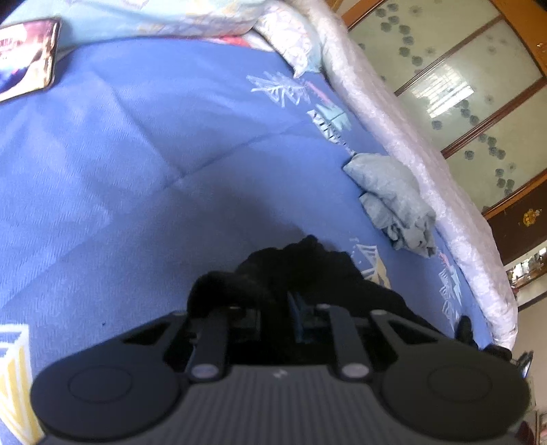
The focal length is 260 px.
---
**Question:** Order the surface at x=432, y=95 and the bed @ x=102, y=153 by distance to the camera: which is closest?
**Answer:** the bed @ x=102, y=153

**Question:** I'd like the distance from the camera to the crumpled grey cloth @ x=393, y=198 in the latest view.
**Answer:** 0.331m

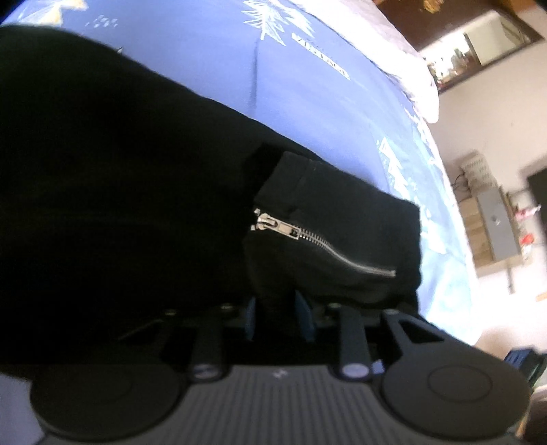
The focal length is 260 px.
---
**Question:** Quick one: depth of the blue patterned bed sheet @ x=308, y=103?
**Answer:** 0.305m

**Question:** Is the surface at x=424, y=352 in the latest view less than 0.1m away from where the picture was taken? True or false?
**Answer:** true

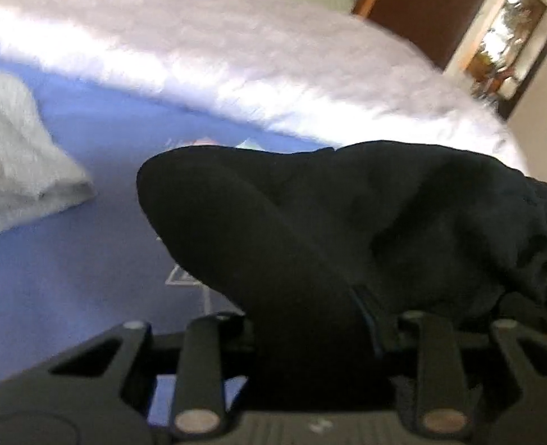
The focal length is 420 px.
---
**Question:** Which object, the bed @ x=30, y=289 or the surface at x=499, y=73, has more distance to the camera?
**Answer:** the surface at x=499, y=73

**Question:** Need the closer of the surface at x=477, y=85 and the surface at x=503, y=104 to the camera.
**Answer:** the surface at x=503, y=104

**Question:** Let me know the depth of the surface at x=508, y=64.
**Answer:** 2.970m

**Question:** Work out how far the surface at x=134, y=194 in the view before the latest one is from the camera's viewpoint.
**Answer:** 0.134m

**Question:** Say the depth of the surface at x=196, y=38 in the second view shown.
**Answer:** 0.215m

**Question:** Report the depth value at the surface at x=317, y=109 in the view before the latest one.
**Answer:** 0.315m

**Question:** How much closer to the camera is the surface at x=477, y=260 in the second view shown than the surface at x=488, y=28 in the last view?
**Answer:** 1.585m

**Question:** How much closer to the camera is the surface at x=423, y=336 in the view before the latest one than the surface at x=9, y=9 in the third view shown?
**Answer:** 0.452m

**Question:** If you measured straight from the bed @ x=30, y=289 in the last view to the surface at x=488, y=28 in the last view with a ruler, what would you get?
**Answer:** 3.339m

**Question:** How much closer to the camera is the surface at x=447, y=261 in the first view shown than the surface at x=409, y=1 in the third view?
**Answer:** 1.543m

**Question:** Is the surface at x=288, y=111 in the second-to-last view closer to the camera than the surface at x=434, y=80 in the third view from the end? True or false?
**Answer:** true

